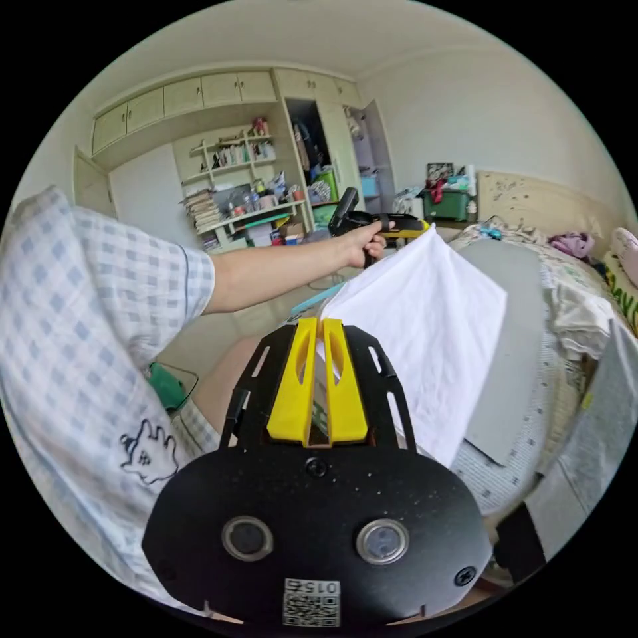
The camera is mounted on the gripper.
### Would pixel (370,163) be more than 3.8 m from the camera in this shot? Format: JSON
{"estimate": false}

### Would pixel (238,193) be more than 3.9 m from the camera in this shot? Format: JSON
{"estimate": false}

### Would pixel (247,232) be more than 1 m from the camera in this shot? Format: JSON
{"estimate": true}

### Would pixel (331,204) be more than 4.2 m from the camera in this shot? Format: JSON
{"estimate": false}

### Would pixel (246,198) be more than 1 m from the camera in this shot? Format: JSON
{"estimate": true}

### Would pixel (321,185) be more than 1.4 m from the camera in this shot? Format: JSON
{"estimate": true}

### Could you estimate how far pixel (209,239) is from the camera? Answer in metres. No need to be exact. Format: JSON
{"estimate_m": 1.8}

